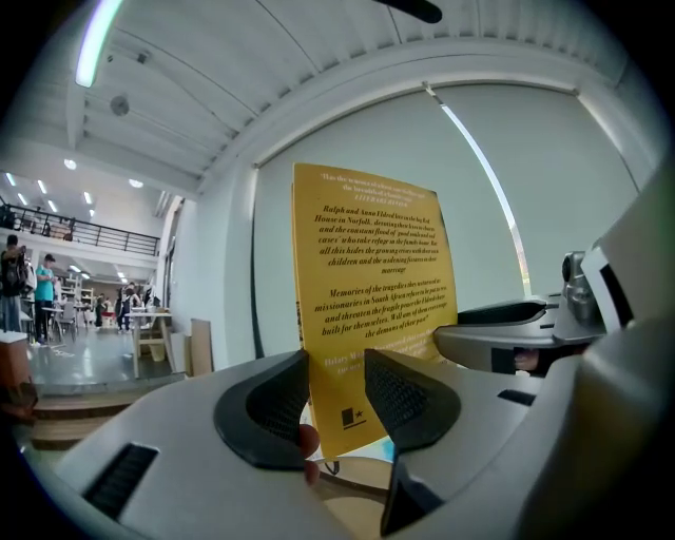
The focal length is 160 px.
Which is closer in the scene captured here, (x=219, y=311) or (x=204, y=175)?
(x=219, y=311)

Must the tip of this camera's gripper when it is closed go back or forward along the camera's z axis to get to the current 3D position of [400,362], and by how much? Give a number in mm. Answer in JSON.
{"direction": "back", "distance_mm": 38}

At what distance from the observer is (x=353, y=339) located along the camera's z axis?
10.1 centimetres

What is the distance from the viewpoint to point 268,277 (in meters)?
1.193

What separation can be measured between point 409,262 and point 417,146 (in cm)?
104.2

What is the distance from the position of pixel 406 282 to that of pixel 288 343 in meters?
1.125

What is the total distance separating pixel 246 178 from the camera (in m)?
1.327

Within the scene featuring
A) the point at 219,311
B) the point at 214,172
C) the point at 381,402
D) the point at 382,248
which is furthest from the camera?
the point at 214,172

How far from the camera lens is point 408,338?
0.367 ft

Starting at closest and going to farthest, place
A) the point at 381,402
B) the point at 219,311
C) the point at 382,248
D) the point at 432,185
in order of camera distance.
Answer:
the point at 381,402, the point at 382,248, the point at 432,185, the point at 219,311

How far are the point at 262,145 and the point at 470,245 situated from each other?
1.855m

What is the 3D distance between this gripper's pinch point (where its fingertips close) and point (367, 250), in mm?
70

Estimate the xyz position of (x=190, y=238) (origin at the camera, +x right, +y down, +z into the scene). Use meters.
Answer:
(-2.011, -0.455, 1.721)

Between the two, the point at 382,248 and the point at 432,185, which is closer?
the point at 382,248

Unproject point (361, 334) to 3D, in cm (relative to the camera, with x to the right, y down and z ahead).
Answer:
(1.7, 4.3, 10.3)

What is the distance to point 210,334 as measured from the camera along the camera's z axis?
1145 mm

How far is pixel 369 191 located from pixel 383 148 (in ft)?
3.420

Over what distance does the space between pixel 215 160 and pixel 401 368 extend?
252.5 cm

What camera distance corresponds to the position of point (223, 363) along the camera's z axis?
1.010 meters

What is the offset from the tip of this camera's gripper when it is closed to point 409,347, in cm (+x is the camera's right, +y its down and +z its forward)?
(4.9, 0.6, 0.1)

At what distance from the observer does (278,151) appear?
4.207ft

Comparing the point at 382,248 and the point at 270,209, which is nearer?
the point at 382,248

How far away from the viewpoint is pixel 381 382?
7.7 centimetres

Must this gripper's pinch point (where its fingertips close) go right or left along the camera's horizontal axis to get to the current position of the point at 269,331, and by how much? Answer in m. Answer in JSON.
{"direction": "left", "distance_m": 0.530}

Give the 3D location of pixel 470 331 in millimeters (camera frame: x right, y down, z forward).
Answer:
(100, 45, 94)

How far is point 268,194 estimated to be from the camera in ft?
4.283

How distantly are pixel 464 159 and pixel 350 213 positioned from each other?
101.0 cm
